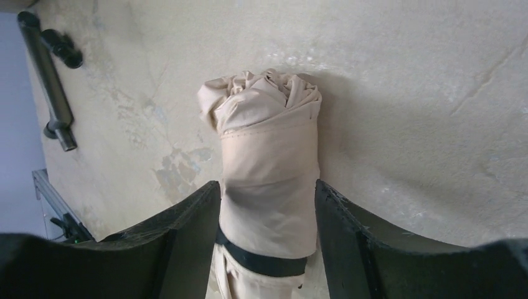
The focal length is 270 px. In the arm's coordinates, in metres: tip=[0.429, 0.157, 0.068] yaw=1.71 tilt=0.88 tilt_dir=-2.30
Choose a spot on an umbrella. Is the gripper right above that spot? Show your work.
Umbrella: pixel (259, 107)
Spot straight below the gripper: (272, 198)
Gap right in the picture ~ -0.007 m
Gap up in the picture ~ 0.050 m
Picture right, in the arm's axes = (cos(yaw), sin(yaw)) = (cos(1.71), sin(1.71)) = (-0.139, 0.990)
Picture up, in the arm's axes = (-sin(yaw), cos(yaw)) = (-0.990, -0.139)
Move = gap right * picture right + gap up * picture up = -0.007 * (-0.139, 0.990) + 0.050 * (-0.990, -0.139) = (-0.049, -0.014) m
Target = tip + move = (0.429, 0.157) + (-0.049, -0.014) = (0.380, 0.143) m
Distance to move = sqrt((-0.049)**2 + (-0.014)**2) = 0.051 m
Lined up (within 0.02 m)? 0.051 >= 0.02, so no
